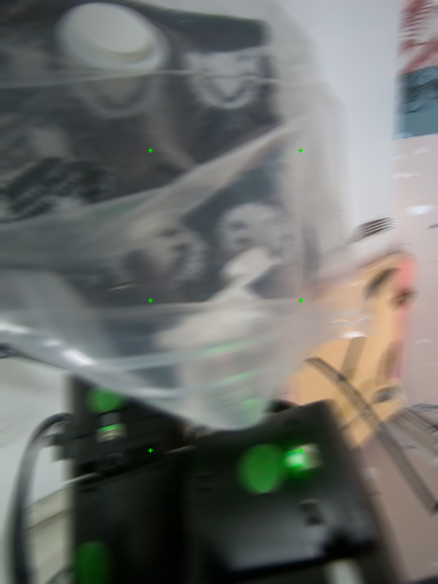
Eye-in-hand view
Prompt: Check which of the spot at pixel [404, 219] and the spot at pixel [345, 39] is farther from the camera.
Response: spot at pixel [404, 219]

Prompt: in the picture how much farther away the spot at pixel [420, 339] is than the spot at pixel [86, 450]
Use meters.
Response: 0.381

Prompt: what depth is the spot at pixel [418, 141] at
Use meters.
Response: 0.375

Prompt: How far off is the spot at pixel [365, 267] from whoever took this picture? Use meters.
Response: 0.414

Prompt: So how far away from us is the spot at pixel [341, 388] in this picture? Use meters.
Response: 0.489

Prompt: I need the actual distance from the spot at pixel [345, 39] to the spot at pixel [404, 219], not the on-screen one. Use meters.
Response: 0.286

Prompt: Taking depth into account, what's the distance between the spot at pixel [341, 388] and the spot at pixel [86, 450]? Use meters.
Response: 0.452

